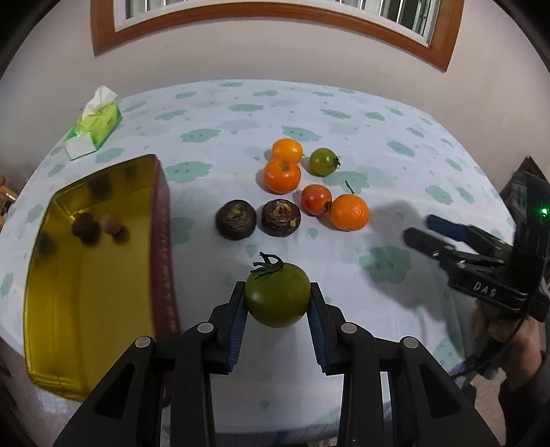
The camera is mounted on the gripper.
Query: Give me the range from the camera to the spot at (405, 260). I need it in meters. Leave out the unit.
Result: 0.201
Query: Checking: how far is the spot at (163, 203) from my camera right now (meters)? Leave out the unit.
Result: 0.187
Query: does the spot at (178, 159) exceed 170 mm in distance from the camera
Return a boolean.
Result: True
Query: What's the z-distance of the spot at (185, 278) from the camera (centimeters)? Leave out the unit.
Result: 17.2
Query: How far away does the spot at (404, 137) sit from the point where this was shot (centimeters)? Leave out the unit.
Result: 37.6
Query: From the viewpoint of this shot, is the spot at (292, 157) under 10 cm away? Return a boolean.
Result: False
